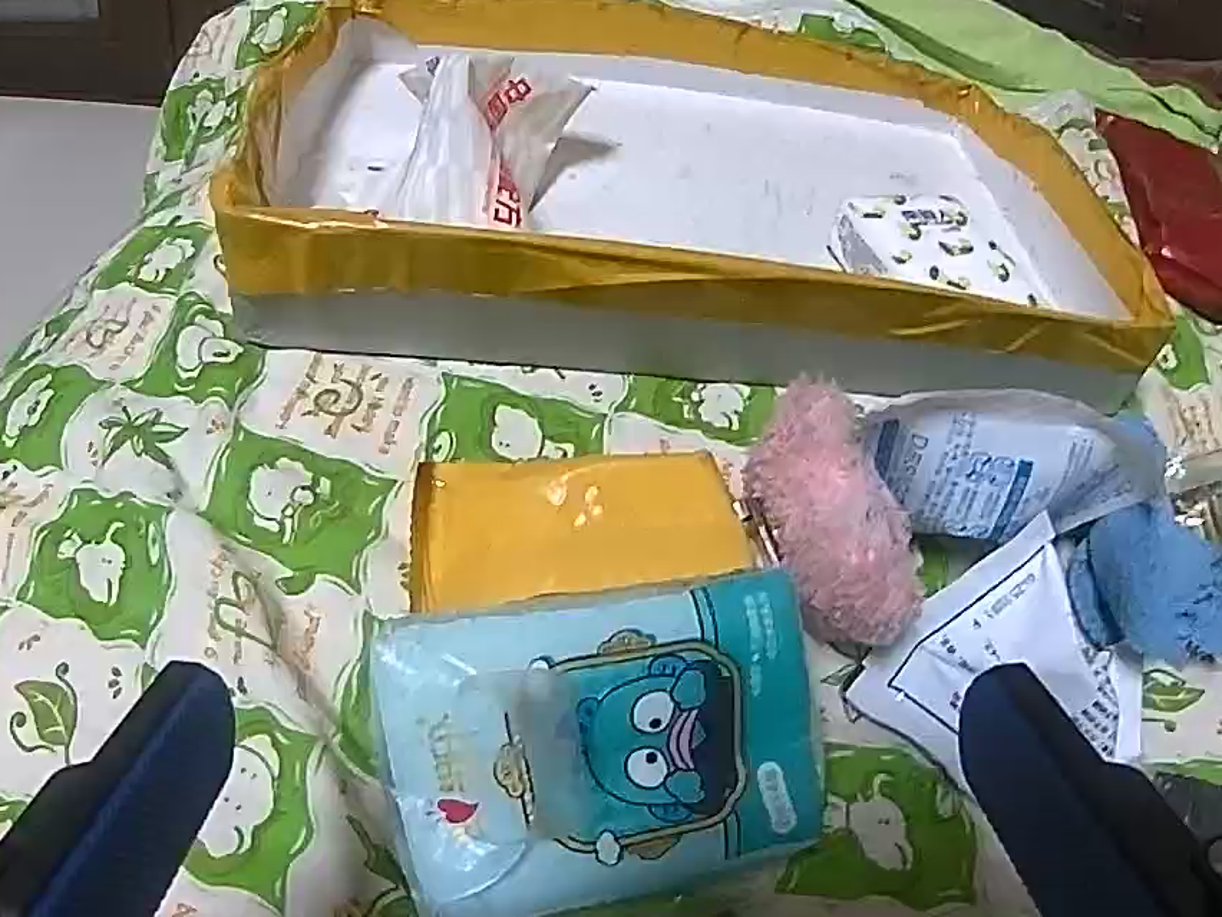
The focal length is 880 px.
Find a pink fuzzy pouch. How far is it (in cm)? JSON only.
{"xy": [834, 518], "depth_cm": 17.5}
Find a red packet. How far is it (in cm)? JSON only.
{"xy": [1185, 224], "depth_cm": 34.9}
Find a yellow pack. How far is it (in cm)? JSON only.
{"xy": [575, 518], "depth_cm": 18.7}
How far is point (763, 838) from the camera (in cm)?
14.7
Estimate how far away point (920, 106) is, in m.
0.385
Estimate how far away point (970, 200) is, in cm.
35.5
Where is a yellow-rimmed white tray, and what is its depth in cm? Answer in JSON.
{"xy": [690, 289], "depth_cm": 22.0}
